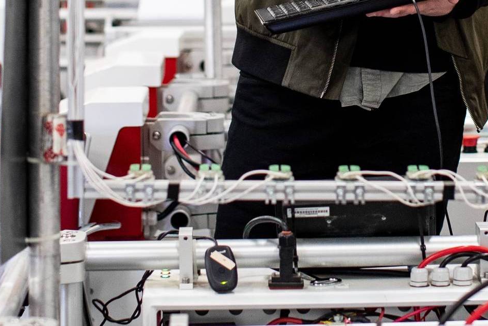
is the metal clamp at [187, 258] thinner than 0.2 feet across
(yes/no)

Yes

Give me a length estimate for the metal clamp at [187, 258]. Give it in feet.

Around 0.3 feet

